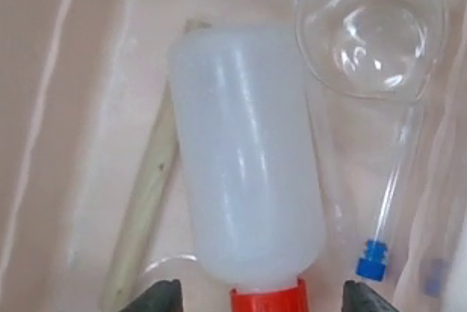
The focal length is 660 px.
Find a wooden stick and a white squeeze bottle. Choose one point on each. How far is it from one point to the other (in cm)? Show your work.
Wooden stick: pixel (162, 141), depth ≈ 32.6 cm
White squeeze bottle: pixel (238, 96), depth ≈ 27.2 cm
Gap in the image plane ≈ 4.5 cm
Depth gap = 32.6 - 27.2 = 5.4 cm
Total distance = √(gap in the image plane² + depth gap²) = √(4.5² + 5.4²) = 7.0 cm
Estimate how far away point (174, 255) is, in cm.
33.2
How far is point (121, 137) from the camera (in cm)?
33.9
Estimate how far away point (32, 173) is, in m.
0.31
